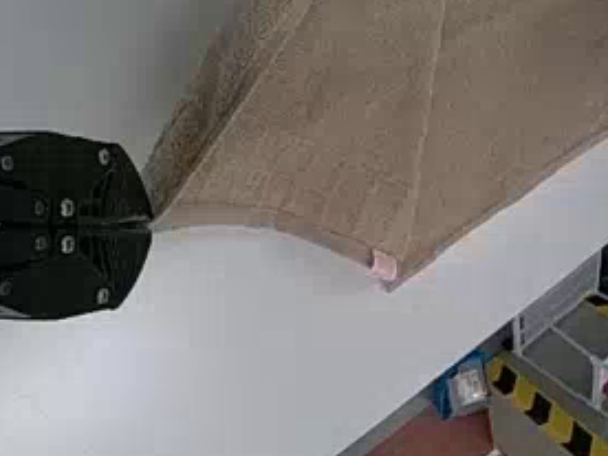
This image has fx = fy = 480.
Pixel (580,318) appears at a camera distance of 227.6 cm.
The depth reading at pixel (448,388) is 206.5 cm.
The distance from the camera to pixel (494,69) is 40.8 cm.
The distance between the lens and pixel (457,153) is 42.4 cm.
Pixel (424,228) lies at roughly 44.4 cm from the camera.
